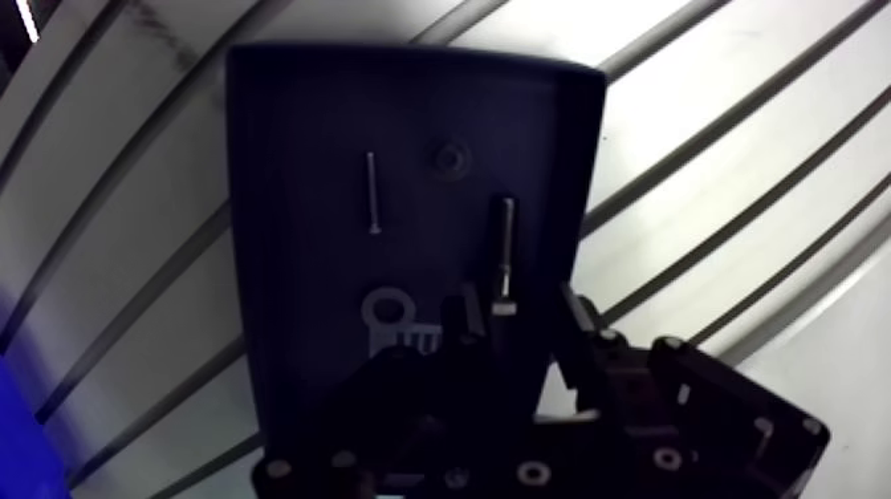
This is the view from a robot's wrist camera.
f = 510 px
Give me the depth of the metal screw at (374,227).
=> about 0.195 m
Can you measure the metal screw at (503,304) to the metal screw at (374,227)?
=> about 0.058 m
